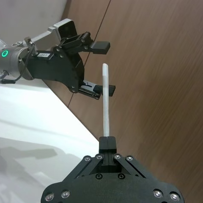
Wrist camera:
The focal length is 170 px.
- Tell me the distance from the camera to the spot at pixel (193, 85). Reply in plain English.
- The camera is 41.9 cm from the spot at pixel (193, 85).
- Tell me the distance from the camera to the spot at pixel (9, 20). Reply in plain English.
- The camera is 78.1 cm from the spot at pixel (9, 20).
- Tell me the distance from the camera to the spot at pixel (162, 122). Reply in plain English.
- The camera is 46.6 cm from the spot at pixel (162, 122).
- Tell me the distance from the camera to the spot at pixel (159, 19). Reply in plain English.
- The camera is 49.0 cm from the spot at pixel (159, 19).
- Tell me the distance from the camera to the spot at pixel (118, 186). Reply in plain English.
- The camera is 10.2 cm from the spot at pixel (118, 186).
- Tell me the distance from the camera to the spot at pixel (14, 111). Reply in plain English.
- The camera is 57.2 cm from the spot at pixel (14, 111).
